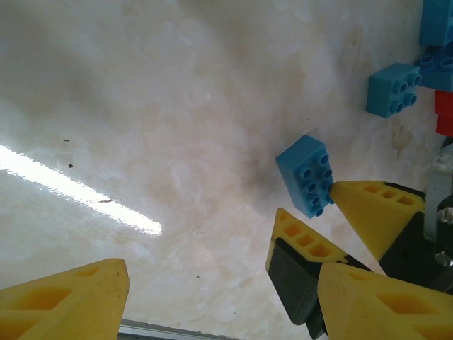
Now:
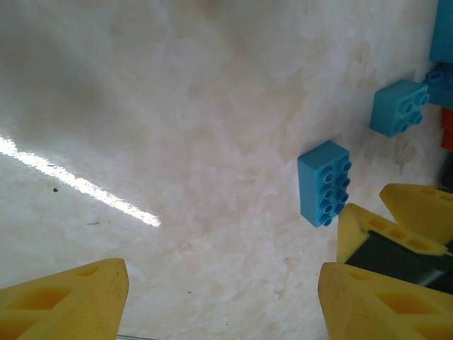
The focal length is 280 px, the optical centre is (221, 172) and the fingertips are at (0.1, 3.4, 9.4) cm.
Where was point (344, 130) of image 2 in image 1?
[341, 113]
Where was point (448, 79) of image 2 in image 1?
[438, 61]
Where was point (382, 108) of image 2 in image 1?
[377, 90]
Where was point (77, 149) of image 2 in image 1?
[90, 126]
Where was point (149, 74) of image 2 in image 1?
[159, 52]
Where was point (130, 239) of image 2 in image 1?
[140, 218]
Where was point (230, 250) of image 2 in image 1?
[236, 233]
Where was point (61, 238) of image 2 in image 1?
[76, 215]
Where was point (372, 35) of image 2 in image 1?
[364, 18]
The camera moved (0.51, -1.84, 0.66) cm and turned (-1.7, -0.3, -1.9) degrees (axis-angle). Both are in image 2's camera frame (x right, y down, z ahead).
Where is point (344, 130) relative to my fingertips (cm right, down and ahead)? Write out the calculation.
Same point in image 1: (341, 113)
Lens distortion: small
Corrected for the turn = (341, 113) rotated by (1.7, 0.3, 1.9) degrees = (346, 108)
Parallax in y = 108 - 130 = -22 px
Pixels from centre = 108 - 172 = -64 px
Depth = (focal length * move down - pixels from centre * move ahead) / parallax = (280 * (-1.84) - (-64) * 0.66) / (-22) = (-515.2 - (-42.24)) / (-22) = -472.96 / (-22) = 21.5 cm
Right of the camera = (x - centre x) * depth / focal length = (344 - 221) * 21.5 / 280 = 9.4 cm
Down from the camera = (y - centre y) * depth / focal length = (130 - 172) * 21.5 / 280 = -3.2 cm
From the fingertips = (right, down, depth) - fingertips = (9.4, -3.2, 21.5) - (0.1, 3.4, 9.4) = (9.3, -6.6, 12.1) cm
Would closing now pinch that exact spot? no
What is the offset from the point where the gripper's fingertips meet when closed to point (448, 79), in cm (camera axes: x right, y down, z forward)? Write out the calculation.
Same point in image 1: (438, 61)
Lens distortion: small
Corrected for the turn = (438, 61) rotated by (1.7, 0.3, 1.9) degrees = (447, 58)
Parallax in y = 58 - 79 = -21 px
Pixels from centre = 58 - 172 = -114 px
Depth = (focal length * move down - pixels from centre * move ahead) / parallax = (280 * (-1.84) - (-114) * 0.66) / (-21) = (-515.2 - (-75.24)) / (-21) = -439.96 / (-21) = 21.0 cm
Right of the camera ~ 17.3 cm
Down from the camera ~ -7.1 cm
From the fingertips = (right, down, depth) - fingertips = (17.3, -7.1, 21.0) - (0.1, 3.4, 9.4) = (17.2, -10.5, 11.6) cm
Would closing now pinch that exact spot? no
